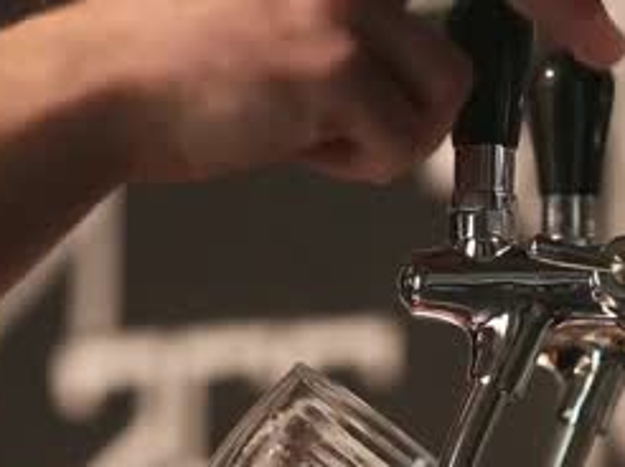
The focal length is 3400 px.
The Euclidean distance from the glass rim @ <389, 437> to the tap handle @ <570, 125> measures 0.4ft.
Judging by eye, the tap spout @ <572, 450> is 4.0ft from the camera.
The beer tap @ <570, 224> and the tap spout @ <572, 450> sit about 0.3ft from each other.
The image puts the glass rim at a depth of 4.0ft.
